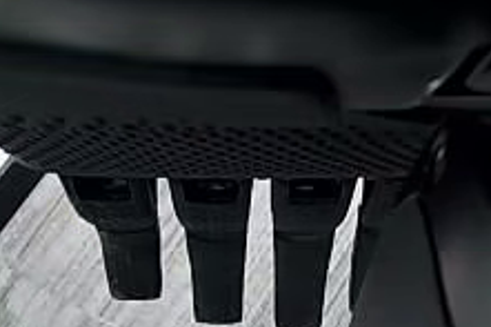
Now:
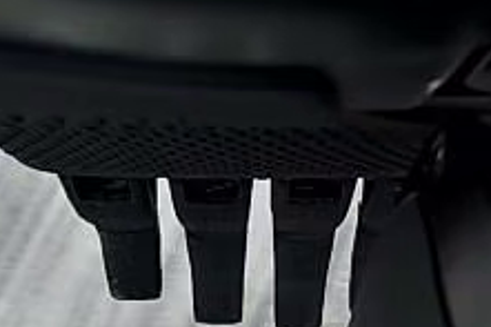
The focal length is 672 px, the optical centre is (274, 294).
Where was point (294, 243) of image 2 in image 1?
on the gripper
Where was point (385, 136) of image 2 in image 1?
on the gripper
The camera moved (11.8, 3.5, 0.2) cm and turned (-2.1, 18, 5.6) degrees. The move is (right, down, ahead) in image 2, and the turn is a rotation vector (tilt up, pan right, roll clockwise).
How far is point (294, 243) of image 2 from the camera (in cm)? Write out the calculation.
In image 1: it moves with the camera, so can't triangulate
Estimated depth ~ 14.0 cm
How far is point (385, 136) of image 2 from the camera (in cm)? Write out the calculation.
In image 1: it moves with the camera, so can't triangulate
Estimated depth ~ 7.4 cm
